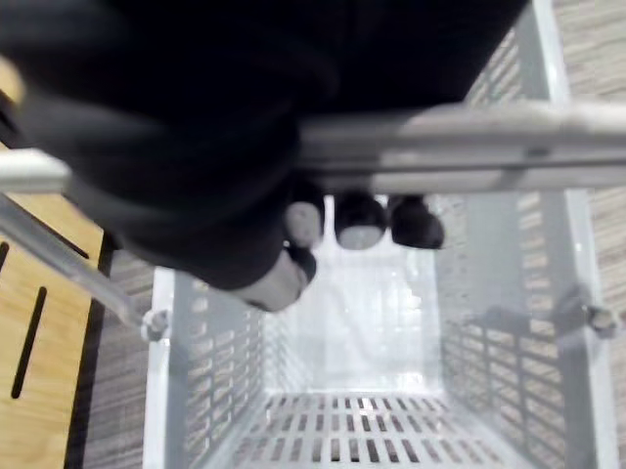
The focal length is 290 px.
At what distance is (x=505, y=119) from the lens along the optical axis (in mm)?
61

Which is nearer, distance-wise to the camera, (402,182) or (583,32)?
(402,182)

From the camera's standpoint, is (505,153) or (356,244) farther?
(356,244)

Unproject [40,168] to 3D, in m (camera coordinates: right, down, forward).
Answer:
(-0.074, -0.022, 0.081)

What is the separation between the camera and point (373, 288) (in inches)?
13.30

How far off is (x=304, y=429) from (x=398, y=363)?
12.7cm

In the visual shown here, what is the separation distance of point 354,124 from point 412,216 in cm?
5.0

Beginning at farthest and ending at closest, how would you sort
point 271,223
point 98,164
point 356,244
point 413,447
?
1. point 413,447
2. point 356,244
3. point 271,223
4. point 98,164

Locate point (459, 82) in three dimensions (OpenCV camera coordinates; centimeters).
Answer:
(3.1, -3.3, 6.0)

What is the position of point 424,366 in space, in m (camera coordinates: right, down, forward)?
(0.128, 0.130, 0.318)

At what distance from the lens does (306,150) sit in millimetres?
70

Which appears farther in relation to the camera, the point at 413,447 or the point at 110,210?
the point at 413,447

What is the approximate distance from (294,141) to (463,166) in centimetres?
4.0

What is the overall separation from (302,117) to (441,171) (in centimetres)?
3.6

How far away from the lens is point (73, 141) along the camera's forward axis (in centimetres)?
4.4

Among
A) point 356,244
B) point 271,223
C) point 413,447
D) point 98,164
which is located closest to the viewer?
point 98,164

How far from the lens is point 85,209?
0.182 ft

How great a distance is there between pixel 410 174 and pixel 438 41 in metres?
0.03

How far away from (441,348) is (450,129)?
0.31 metres

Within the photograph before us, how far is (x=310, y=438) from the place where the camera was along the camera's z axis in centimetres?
23.8

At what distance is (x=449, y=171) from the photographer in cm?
7.2

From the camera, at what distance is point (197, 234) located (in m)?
0.06

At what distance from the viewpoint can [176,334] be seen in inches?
6.83
